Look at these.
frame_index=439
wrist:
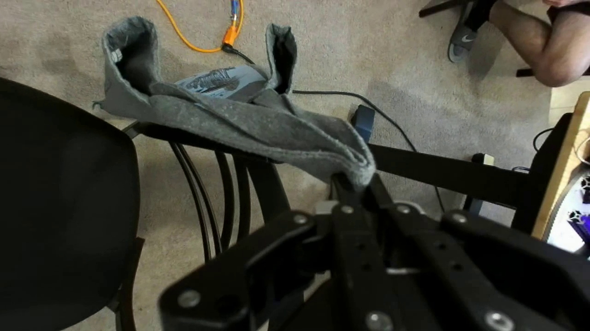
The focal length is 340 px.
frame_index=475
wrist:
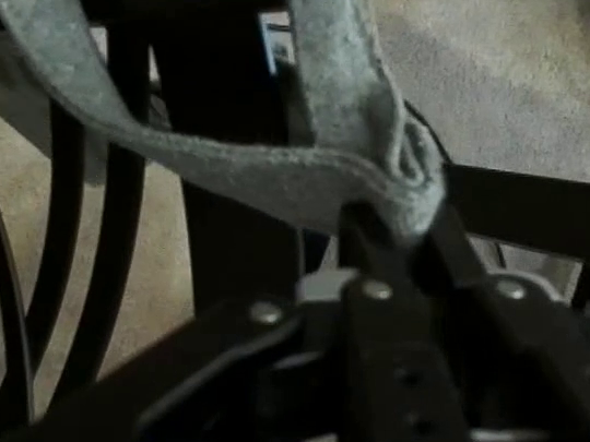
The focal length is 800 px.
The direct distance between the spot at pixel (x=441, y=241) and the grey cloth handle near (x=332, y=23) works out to five centimetres.
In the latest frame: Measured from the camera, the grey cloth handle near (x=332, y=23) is seventeen centimetres away.
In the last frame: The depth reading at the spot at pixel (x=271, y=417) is twelve centimetres.
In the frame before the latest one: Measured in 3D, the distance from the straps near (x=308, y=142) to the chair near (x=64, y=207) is fifty-six centimetres.
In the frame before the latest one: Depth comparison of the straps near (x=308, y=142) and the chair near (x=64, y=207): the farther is the chair.
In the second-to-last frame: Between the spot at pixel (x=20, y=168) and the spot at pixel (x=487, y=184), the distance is eighty-nine centimetres.
